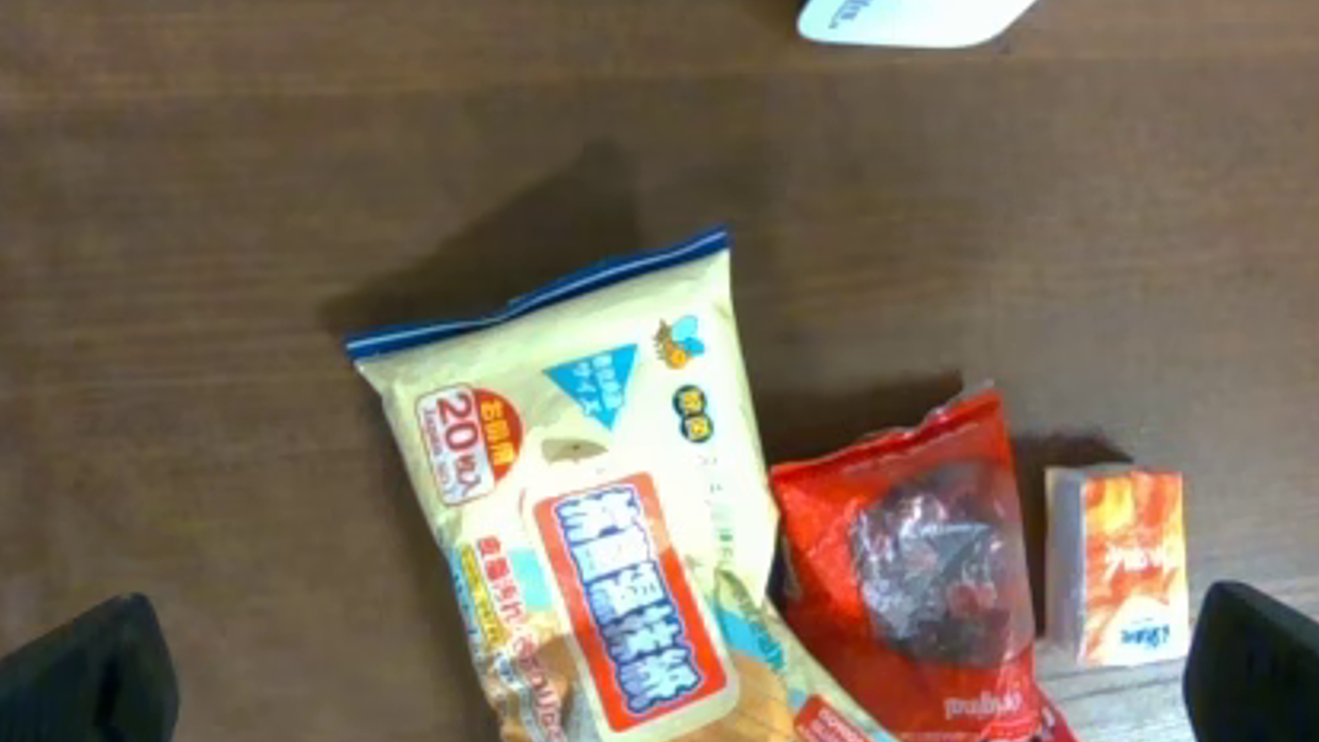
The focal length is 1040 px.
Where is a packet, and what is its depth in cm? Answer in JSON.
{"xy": [689, 737], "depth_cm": 34.0}
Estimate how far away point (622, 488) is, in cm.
35.3
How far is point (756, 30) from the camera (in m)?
0.424
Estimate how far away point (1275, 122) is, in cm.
48.3
